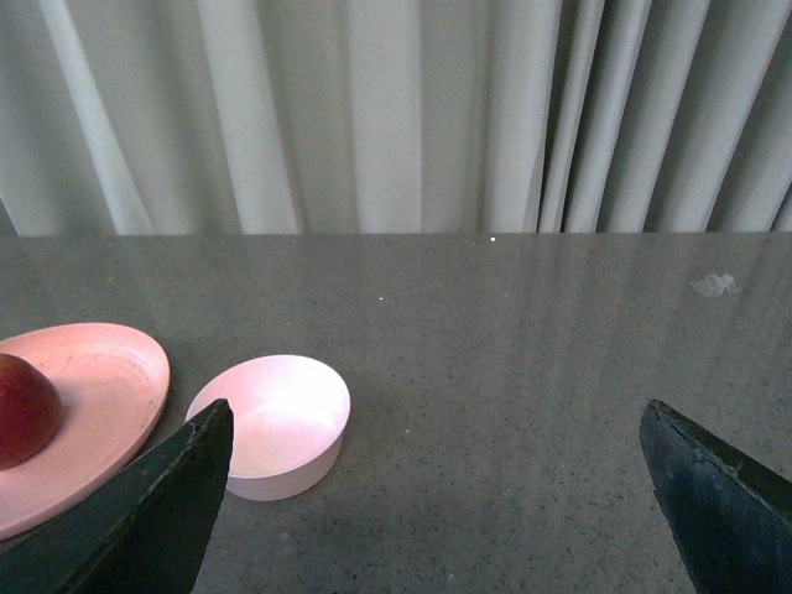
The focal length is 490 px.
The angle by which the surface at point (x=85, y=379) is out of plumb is 90 degrees.
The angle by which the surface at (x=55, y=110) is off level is 87 degrees.
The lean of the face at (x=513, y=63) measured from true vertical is 5 degrees.
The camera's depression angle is 32 degrees.
